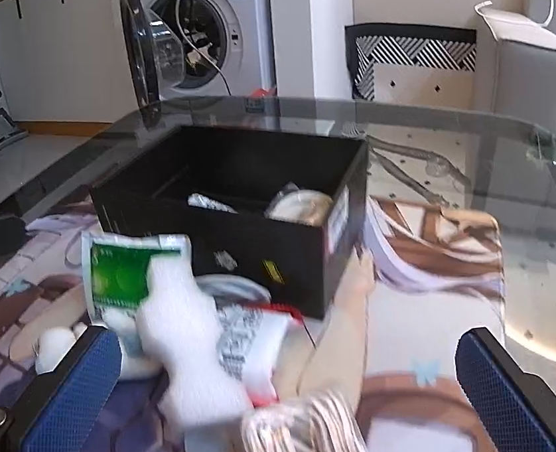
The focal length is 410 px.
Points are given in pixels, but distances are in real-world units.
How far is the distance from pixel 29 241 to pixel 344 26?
142.1cm

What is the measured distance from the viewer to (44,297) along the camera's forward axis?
11.43 inches

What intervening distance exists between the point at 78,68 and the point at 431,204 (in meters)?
1.842

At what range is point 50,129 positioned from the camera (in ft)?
6.494

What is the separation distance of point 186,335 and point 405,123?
49.1 cm

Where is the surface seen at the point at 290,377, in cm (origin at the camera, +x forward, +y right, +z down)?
(22.3, 0.7, 8.7)

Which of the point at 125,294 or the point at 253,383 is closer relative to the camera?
the point at 253,383

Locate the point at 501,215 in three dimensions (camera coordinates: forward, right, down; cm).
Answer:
(34.1, 20.9, -0.9)

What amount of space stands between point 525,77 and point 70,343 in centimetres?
94.0

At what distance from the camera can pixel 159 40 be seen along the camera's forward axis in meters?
1.041

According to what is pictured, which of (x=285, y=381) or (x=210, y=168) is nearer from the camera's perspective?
(x=285, y=381)

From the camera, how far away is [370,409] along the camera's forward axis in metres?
0.199

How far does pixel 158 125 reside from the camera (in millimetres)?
606

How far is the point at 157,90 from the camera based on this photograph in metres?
1.048

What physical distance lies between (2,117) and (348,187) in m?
2.491

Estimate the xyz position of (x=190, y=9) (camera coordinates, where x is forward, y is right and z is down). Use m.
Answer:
(1.183, -0.291, -0.707)

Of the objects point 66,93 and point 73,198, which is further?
point 66,93

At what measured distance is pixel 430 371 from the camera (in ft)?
0.701

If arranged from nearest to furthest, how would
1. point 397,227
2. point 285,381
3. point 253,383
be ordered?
point 253,383, point 285,381, point 397,227

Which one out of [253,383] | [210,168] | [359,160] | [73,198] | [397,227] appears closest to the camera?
[253,383]

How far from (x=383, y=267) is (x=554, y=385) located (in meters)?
0.150

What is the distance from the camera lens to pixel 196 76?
1309 millimetres

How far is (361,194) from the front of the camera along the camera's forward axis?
11.90 inches
